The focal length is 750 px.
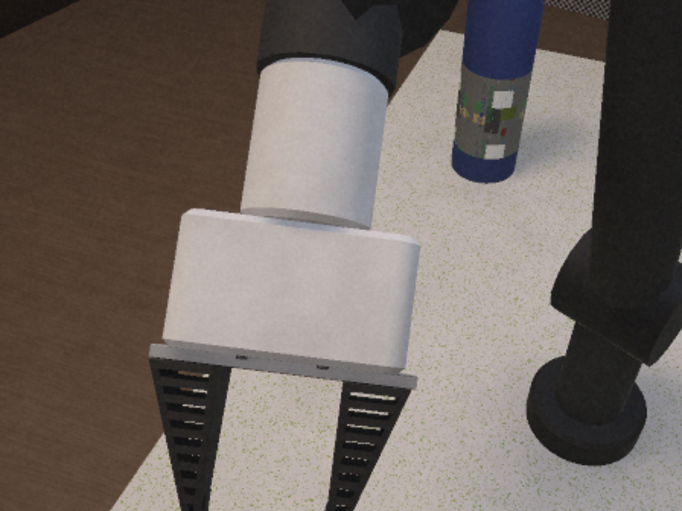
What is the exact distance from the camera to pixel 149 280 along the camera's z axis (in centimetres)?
217.2

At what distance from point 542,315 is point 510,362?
8.0cm

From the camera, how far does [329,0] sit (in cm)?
31.5

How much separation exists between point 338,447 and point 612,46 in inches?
9.62

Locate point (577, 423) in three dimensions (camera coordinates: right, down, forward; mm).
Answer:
(216, 154, 665)

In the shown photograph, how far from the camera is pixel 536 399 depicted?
0.686 metres

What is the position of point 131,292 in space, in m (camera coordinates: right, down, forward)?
(-0.580, 0.105, 2.138)

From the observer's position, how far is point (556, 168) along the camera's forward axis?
100.7cm

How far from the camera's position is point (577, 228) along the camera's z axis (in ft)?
2.998

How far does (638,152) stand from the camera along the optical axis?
1.351 feet

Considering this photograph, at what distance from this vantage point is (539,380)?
701 millimetres

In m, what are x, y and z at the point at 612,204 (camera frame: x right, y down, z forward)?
(0.173, -0.032, 0.464)

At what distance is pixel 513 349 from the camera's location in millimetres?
775

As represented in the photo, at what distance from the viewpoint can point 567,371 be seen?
0.652 m
